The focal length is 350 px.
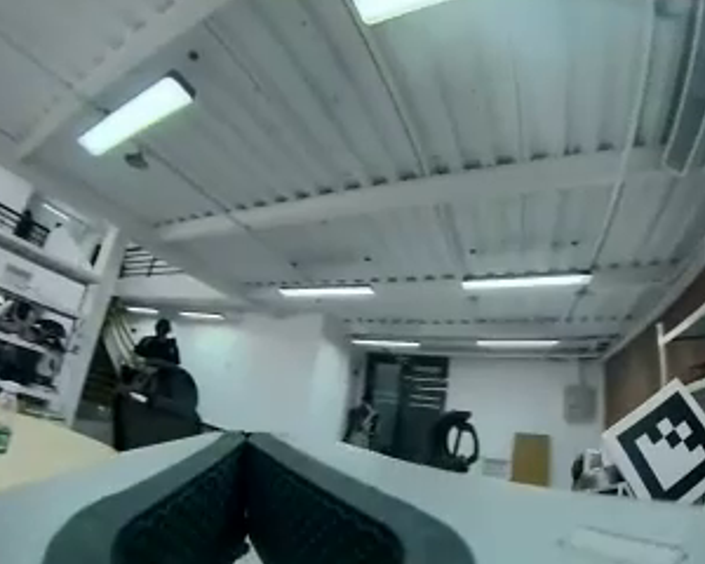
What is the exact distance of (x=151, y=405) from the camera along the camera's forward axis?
40.74 inches

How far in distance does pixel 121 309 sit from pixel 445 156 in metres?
5.742

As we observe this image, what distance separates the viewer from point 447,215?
3144 millimetres

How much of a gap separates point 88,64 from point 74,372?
2.664 meters

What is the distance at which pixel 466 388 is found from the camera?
5.834 meters

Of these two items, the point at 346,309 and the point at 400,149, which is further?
the point at 346,309

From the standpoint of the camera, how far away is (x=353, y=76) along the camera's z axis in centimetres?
187.4

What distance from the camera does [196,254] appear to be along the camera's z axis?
4.408 meters

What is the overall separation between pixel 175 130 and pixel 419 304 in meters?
3.945

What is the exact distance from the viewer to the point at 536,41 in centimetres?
158.7

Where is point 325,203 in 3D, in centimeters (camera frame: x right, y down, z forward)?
(-21.1, -66.2, 295.9)

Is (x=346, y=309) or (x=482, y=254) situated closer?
(x=482, y=254)

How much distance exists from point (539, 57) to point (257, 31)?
1.492 meters

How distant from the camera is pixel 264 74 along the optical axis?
183.5cm

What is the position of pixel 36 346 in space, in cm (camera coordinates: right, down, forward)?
(-255.1, 61.0, 214.8)

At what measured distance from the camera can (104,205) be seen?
123.16 inches

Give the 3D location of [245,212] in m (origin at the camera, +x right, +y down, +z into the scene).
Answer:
(-1.008, -0.675, 3.260)

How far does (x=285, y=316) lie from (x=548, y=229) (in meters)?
3.697

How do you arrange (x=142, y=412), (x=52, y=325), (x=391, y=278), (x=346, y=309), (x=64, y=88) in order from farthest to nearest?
(x=346, y=309)
(x=391, y=278)
(x=52, y=325)
(x=64, y=88)
(x=142, y=412)

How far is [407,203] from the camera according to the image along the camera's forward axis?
272.6 centimetres

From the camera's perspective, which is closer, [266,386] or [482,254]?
[482,254]

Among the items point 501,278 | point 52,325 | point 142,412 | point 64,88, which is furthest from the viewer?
point 501,278

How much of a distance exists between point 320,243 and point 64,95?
2826 millimetres
